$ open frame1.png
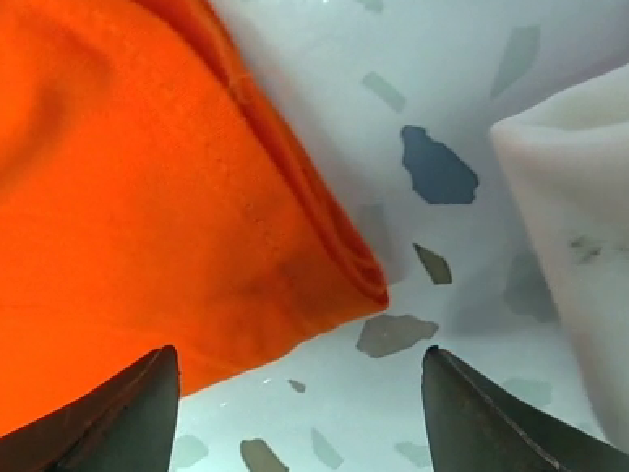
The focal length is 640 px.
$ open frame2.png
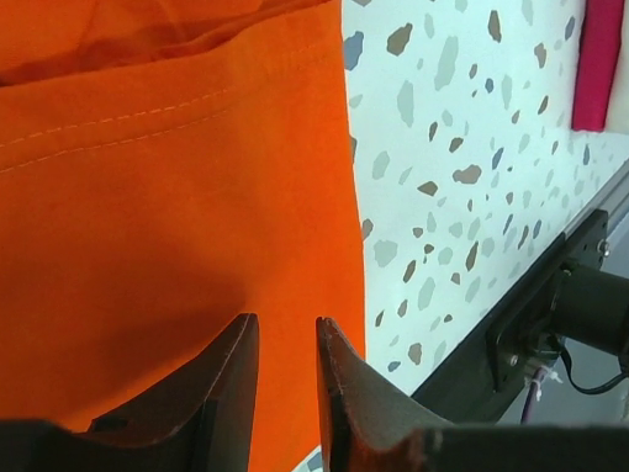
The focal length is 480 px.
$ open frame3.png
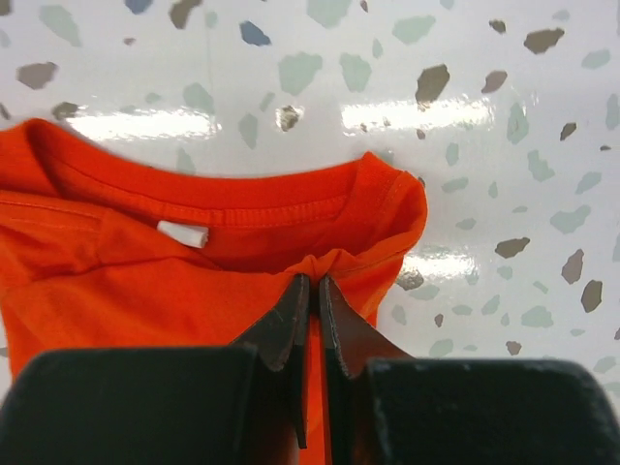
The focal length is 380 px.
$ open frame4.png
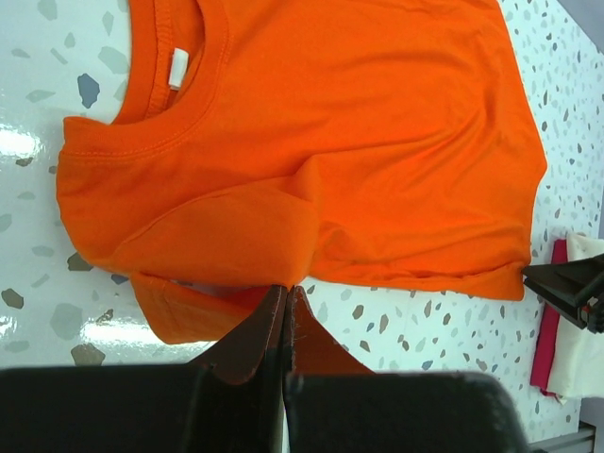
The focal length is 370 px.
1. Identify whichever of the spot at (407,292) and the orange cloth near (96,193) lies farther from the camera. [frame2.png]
Ranking the spot at (407,292) and the orange cloth near (96,193) by depth, the farther comes out as the spot at (407,292).
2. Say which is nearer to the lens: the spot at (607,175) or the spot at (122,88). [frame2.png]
Measured from the camera, the closer of the spot at (607,175) and the spot at (122,88) is the spot at (122,88).
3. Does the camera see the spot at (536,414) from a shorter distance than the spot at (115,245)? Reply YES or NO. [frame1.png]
YES.
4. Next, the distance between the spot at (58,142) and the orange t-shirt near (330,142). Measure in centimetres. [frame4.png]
The spot at (58,142) and the orange t-shirt near (330,142) sit about 21.2 centimetres from each other.
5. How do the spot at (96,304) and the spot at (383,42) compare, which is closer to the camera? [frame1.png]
When the spot at (96,304) and the spot at (383,42) are compared by distance to the camera, the closer is the spot at (383,42).
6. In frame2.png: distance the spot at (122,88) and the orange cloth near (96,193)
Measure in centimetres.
The distance of the spot at (122,88) from the orange cloth near (96,193) is about 2.7 centimetres.
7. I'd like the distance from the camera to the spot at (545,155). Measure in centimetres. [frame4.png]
The spot at (545,155) sits 57.4 centimetres from the camera.
